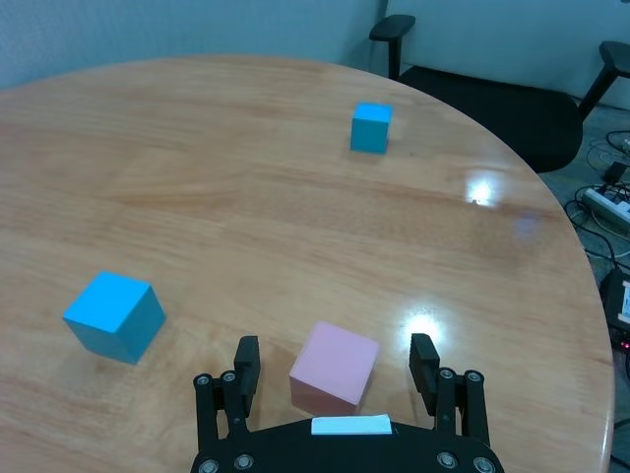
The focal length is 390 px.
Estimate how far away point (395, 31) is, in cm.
106.3
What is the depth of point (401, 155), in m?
0.329
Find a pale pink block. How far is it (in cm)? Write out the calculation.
Location: (335, 367)
Endpoints: (296, 359), (367, 386)
Size in the image = √((367 − 296)² + (386 − 359)²) = 76 px
Actual size ≈ 3.1 cm
Distance = focal length × actual size ÷ size in the image = 390 × 3.1 ÷ 76 = 15.9 cm
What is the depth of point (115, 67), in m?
0.467
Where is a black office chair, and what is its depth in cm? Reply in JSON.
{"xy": [512, 89], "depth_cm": 117.0}
